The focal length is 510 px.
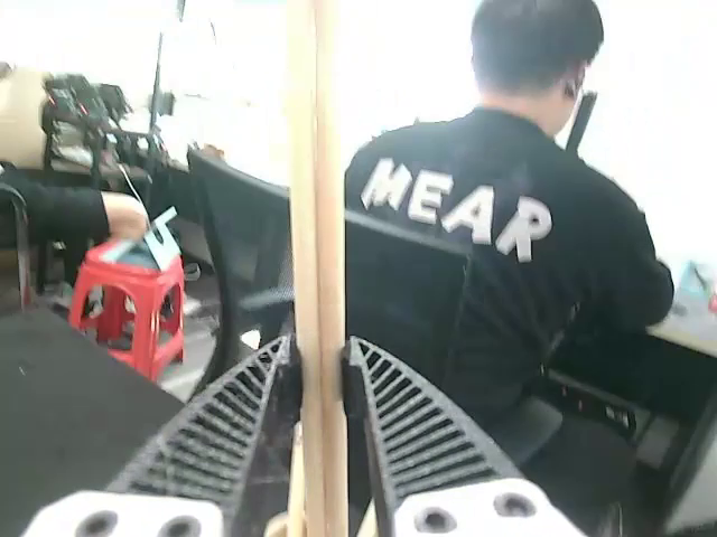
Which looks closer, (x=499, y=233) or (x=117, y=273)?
(x=499, y=233)

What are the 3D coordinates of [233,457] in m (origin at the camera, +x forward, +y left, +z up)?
(0.086, 0.020, -0.033)

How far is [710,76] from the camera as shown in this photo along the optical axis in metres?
1.238

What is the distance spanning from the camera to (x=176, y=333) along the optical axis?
1.197m

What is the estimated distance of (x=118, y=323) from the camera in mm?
1224

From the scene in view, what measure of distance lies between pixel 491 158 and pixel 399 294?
19.9 centimetres

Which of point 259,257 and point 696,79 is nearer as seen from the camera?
point 259,257

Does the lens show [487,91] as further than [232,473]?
Yes

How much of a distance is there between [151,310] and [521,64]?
860 millimetres

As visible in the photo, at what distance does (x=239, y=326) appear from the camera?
658 millimetres

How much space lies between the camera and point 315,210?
112 millimetres

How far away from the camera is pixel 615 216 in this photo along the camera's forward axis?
54.9cm

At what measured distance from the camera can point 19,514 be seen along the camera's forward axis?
32.1cm

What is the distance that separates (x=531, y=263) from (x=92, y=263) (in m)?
0.925

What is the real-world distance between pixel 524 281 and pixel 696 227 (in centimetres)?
102.6

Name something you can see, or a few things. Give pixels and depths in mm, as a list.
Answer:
- held chopsticks (315, 167): 109 mm

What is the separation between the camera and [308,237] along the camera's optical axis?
0.375 feet

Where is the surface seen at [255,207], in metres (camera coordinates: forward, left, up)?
(0.585, 0.110, 0.062)
